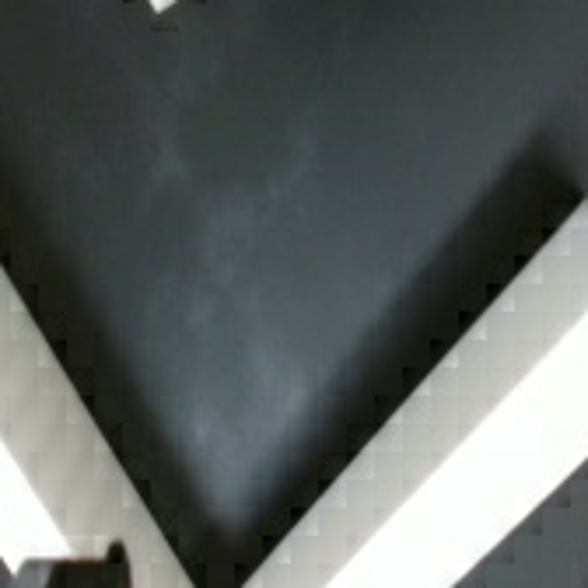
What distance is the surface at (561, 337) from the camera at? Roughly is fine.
About 13 centimetres
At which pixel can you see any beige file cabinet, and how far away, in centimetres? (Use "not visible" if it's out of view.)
not visible
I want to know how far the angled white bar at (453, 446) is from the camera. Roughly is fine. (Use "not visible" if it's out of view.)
About 15 centimetres
